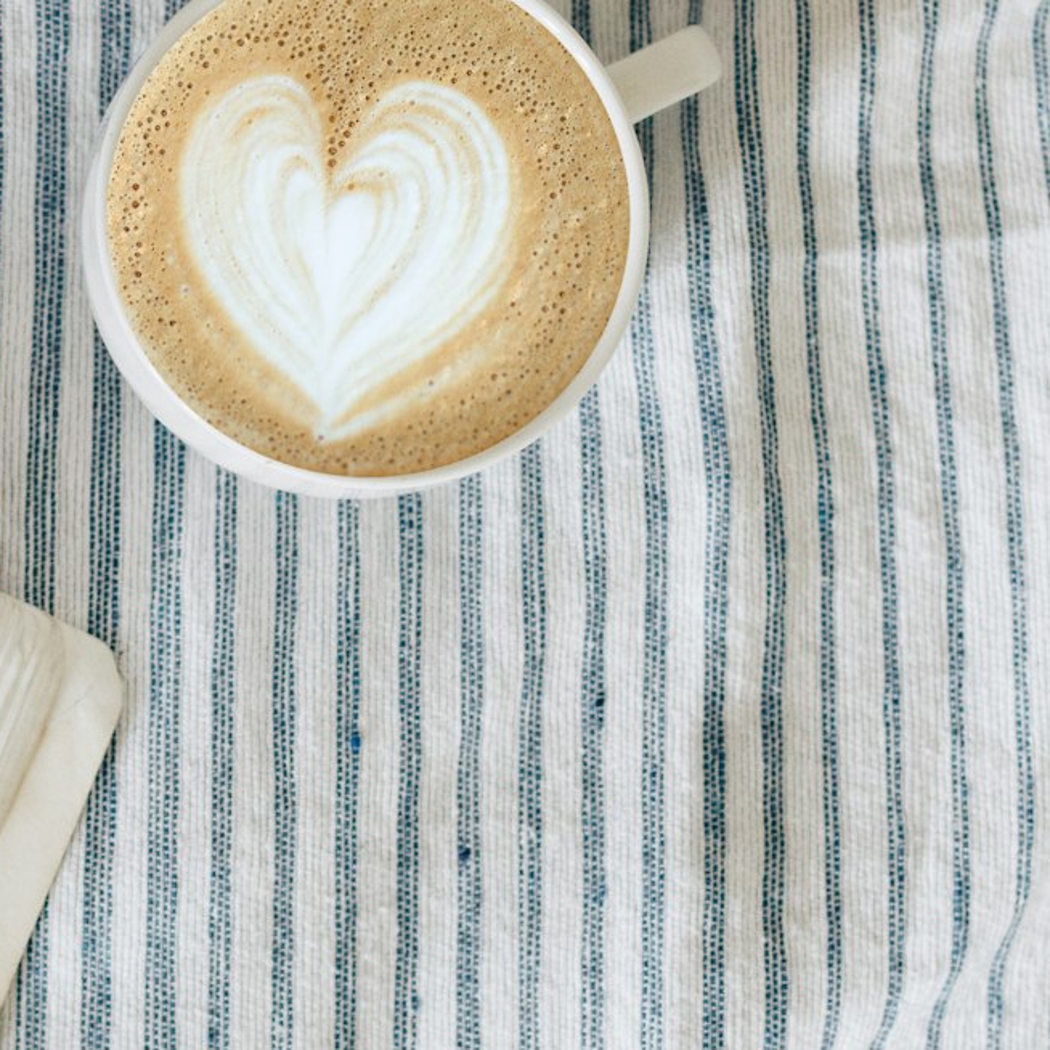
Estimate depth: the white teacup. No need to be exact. about 19in
